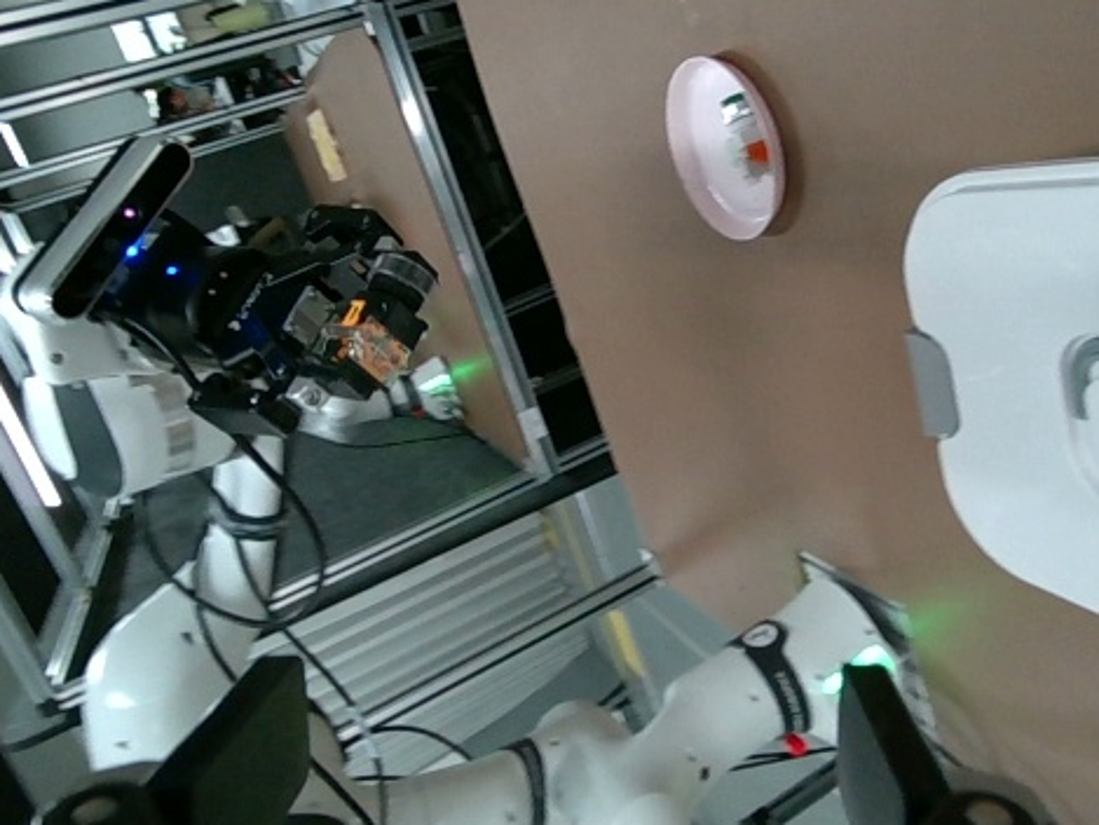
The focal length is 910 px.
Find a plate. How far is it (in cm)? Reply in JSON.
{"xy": [720, 127], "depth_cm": 88.2}
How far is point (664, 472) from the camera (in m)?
1.443
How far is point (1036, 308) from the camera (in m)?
0.436
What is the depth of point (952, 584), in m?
0.861
